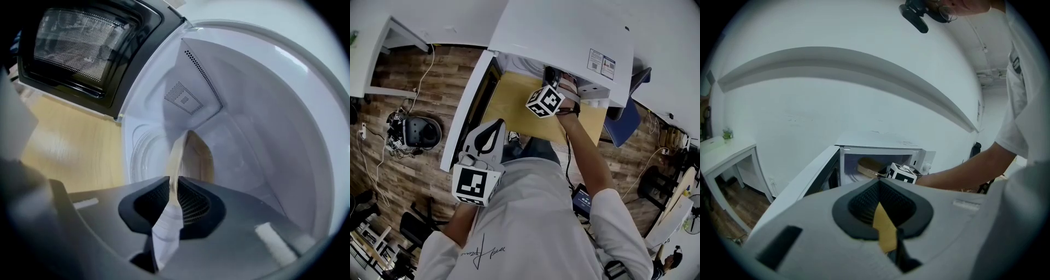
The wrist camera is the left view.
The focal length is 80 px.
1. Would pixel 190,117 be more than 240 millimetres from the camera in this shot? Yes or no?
yes
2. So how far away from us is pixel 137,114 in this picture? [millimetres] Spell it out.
one hundred eighty millimetres
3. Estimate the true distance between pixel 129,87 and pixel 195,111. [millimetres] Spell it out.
two hundred twenty millimetres
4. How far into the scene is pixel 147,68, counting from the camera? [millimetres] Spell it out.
one hundred seven millimetres
